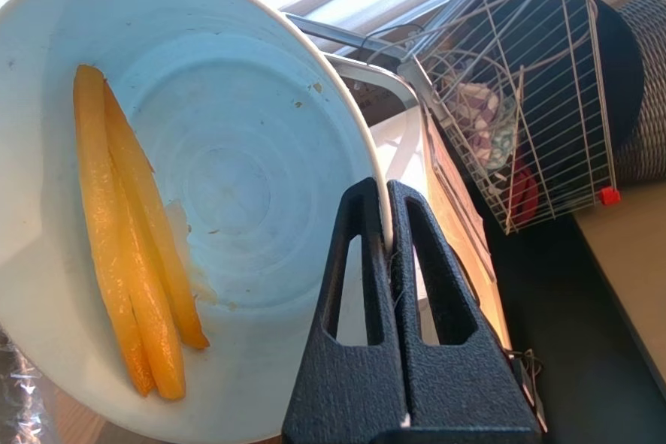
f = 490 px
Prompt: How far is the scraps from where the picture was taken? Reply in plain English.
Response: The scraps is at a depth of 149 mm.

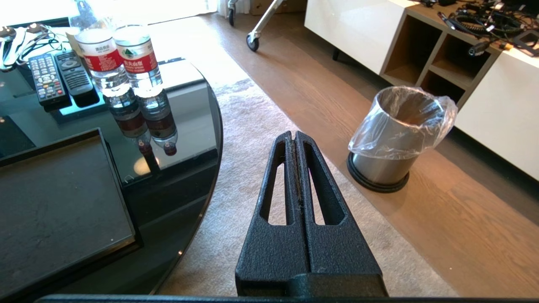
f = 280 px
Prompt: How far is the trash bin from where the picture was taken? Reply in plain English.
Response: The trash bin is at a depth of 779 mm.

